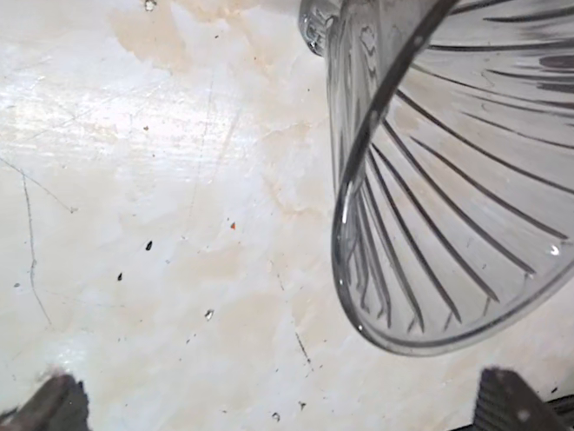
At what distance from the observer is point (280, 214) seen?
0.745ft

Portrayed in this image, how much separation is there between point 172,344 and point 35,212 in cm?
8.5

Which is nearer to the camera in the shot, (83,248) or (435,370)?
(83,248)

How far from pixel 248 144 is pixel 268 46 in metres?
0.03

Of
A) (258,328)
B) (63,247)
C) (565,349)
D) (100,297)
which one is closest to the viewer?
(63,247)

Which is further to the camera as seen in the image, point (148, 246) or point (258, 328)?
point (258, 328)

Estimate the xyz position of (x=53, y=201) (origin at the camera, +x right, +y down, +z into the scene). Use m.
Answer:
(-0.070, -0.005, 0.177)

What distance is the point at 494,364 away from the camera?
1.330ft

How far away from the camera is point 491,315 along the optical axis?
0.16 metres

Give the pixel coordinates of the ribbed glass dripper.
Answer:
(516, 127)

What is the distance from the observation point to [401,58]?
94 millimetres

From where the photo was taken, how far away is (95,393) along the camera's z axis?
236mm

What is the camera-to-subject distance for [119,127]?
0.565 ft

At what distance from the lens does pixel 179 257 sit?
0.21 m

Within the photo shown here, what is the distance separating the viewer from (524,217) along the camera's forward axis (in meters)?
0.17

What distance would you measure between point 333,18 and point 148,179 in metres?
0.08

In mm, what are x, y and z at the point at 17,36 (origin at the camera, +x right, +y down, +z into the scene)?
(-69, -43, 142)

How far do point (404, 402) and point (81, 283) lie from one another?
23.2cm
